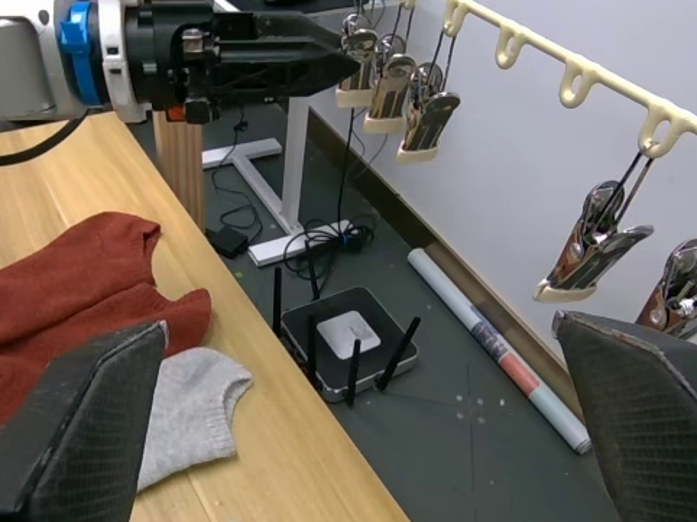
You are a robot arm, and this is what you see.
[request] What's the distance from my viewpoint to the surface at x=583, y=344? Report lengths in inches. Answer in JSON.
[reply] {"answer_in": 3.9}
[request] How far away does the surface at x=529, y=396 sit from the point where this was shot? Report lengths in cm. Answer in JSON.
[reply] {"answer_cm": 118.1}
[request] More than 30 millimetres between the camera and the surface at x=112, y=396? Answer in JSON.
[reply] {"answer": true}
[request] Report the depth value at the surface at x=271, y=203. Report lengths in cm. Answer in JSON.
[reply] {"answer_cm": 146.6}
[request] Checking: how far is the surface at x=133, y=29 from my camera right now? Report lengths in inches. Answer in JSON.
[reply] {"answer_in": 10.7}
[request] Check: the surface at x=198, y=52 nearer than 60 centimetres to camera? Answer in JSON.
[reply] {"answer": true}
